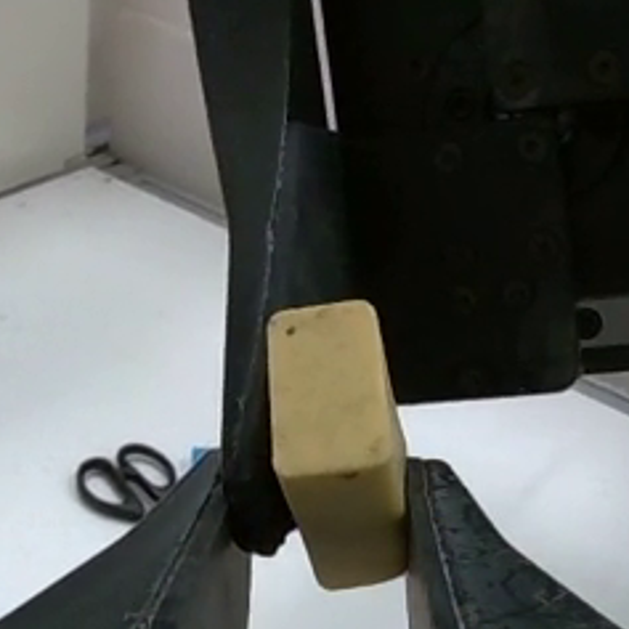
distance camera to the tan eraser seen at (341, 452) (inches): 4
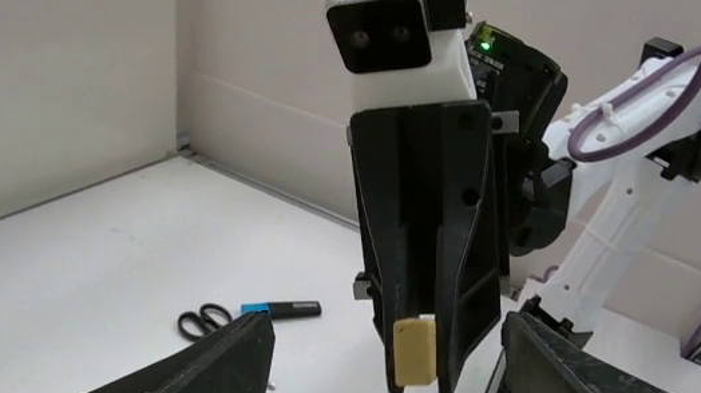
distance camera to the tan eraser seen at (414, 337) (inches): 7
